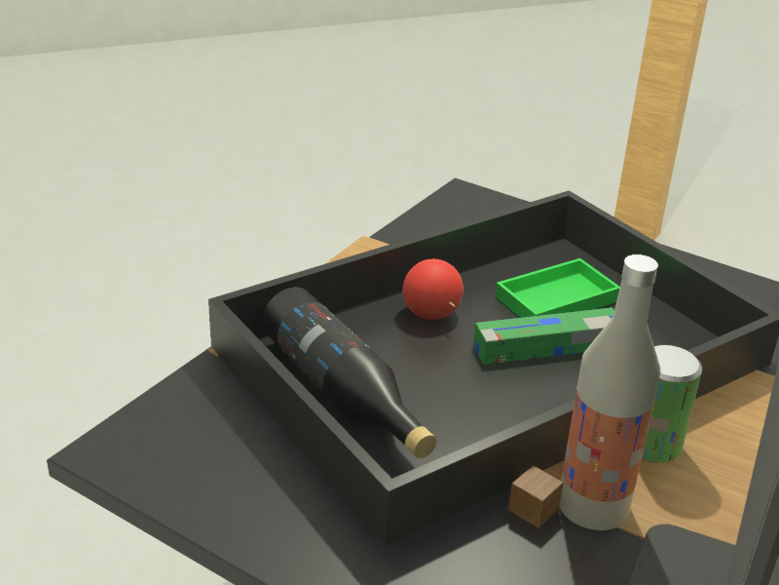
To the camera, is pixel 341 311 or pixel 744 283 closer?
pixel 341 311

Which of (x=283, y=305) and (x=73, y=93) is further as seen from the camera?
(x=73, y=93)

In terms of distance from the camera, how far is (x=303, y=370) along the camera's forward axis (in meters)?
1.258

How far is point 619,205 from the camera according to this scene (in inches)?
114.84

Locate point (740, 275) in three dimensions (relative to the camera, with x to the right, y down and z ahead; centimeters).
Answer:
(51.8, -2.5, 154.7)

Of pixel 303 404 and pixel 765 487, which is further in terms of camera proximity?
pixel 303 404

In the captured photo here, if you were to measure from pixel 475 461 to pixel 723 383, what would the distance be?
40.4 centimetres

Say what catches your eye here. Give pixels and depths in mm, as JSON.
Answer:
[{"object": "bottle", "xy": [612, 408], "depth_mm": 1007}, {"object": "tray", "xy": [558, 290], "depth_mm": 1481}]

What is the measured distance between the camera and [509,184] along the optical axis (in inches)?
125.91

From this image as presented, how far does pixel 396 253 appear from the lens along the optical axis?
1.430 m

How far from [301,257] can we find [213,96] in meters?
1.159

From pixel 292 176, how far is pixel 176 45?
124.2 cm

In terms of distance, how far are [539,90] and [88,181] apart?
5.543ft

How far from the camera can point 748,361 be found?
1319 mm

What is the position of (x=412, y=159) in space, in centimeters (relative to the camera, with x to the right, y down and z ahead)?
(7.2, -42.1, 332.2)

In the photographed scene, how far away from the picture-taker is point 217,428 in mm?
1207

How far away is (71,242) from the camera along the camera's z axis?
110.27 inches

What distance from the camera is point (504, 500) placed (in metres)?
1.127
